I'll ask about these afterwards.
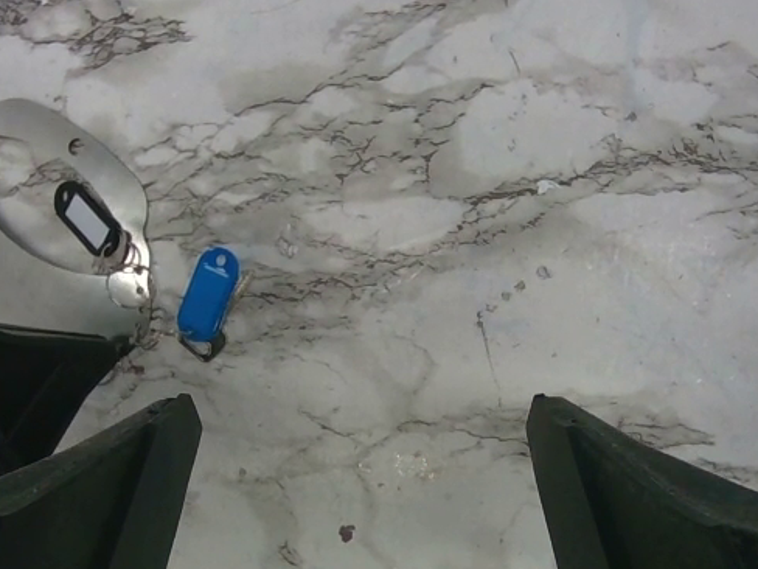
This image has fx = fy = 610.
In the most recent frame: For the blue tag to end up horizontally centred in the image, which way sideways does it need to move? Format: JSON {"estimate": "right"}
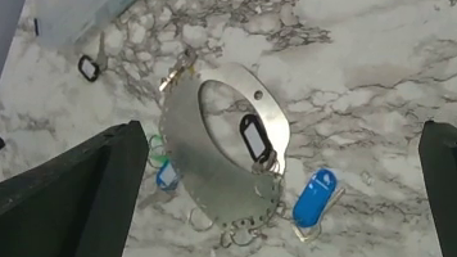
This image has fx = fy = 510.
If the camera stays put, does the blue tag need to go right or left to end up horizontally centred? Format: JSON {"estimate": "left"}
